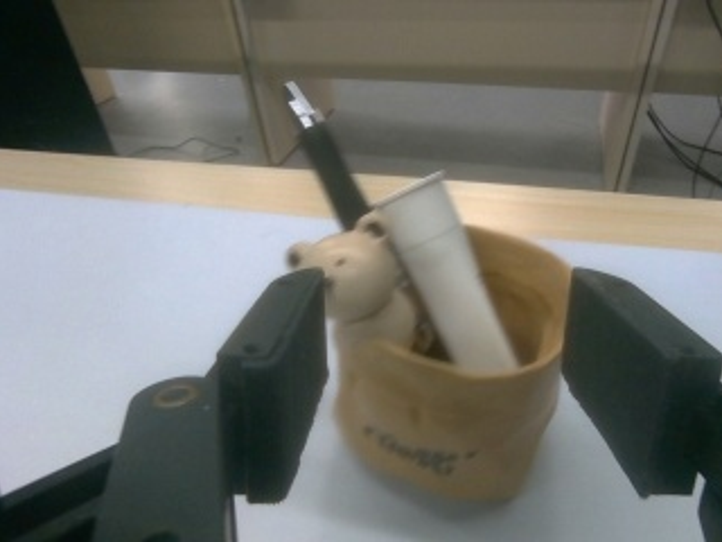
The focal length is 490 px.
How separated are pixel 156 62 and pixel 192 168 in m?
1.52

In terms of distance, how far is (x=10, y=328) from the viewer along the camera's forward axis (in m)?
0.28

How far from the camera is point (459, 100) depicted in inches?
87.83

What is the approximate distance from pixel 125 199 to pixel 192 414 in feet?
1.18

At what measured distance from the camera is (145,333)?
0.27m

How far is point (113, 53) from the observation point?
1.77 m

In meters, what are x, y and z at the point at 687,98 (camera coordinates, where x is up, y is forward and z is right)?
(0.709, 1.892, 1.338)

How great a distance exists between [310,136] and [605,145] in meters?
1.80

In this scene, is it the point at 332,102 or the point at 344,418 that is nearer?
the point at 344,418

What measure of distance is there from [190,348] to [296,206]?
0.537ft

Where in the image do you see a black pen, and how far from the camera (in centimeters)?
(328, 154), 15.8 centimeters

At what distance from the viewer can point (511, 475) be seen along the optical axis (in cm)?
16.5

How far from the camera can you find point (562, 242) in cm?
29.2

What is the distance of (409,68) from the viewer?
4.875 feet

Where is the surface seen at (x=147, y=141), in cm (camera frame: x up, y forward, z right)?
(55.6, 218.2, -90.7)

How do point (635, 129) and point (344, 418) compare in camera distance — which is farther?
point (635, 129)

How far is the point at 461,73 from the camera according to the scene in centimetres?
144.9

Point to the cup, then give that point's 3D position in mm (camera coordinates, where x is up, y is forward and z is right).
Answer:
(456,416), at (-43, 142, 28)

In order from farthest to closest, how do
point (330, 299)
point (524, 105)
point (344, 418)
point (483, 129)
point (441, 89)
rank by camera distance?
1. point (441, 89)
2. point (524, 105)
3. point (483, 129)
4. point (344, 418)
5. point (330, 299)
